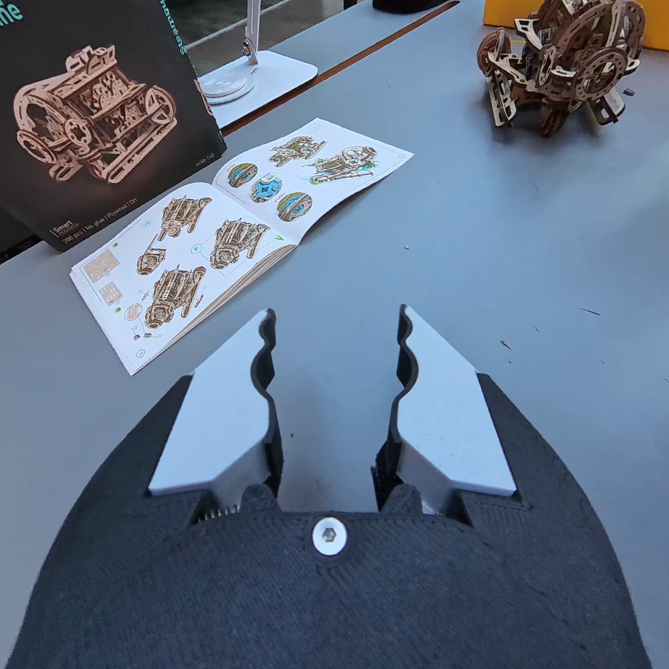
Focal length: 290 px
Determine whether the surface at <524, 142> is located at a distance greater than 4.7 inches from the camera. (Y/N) Y
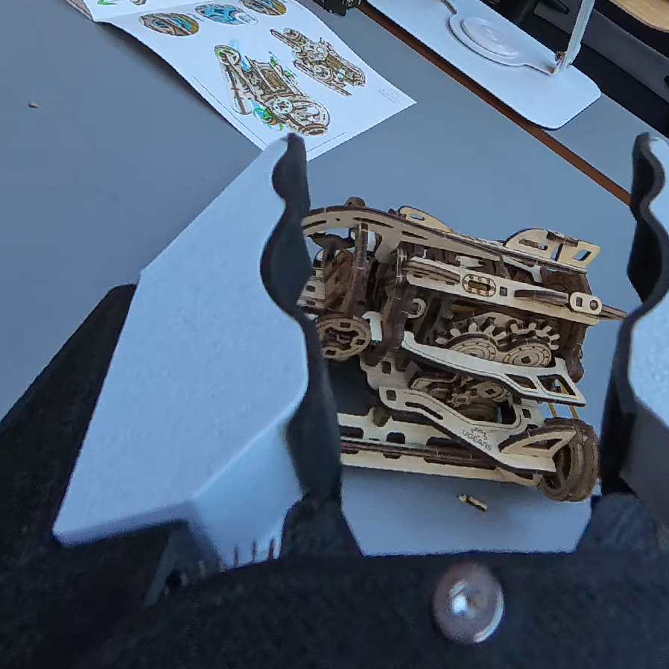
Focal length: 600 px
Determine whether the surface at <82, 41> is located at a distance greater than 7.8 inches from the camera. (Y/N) Y
